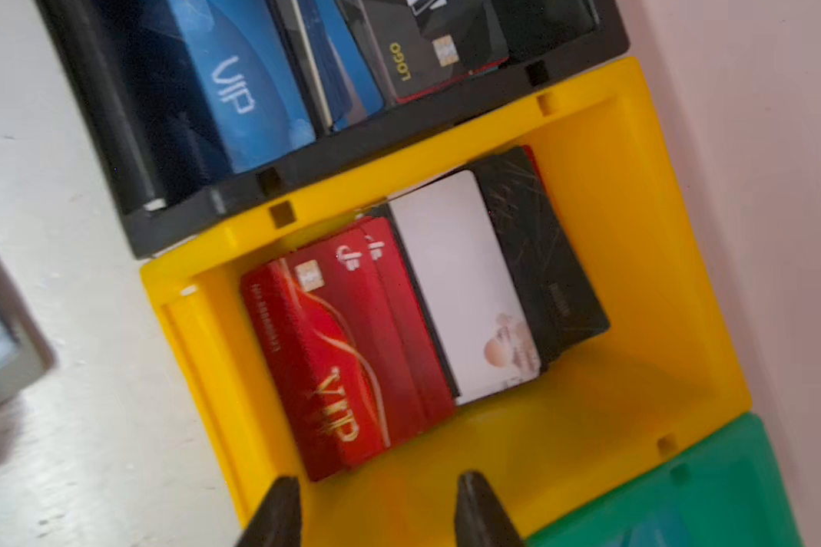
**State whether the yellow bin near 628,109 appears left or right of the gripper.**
right

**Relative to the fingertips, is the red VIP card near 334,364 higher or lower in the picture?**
higher

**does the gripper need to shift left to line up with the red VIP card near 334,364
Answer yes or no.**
yes

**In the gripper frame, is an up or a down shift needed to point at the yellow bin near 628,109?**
up

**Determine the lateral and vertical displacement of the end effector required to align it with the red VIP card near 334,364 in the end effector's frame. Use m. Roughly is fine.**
left 0.02 meters, down 0.06 meters

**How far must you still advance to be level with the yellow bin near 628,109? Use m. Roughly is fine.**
0.10 meters

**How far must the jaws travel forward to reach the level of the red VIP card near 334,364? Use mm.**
103 millimeters

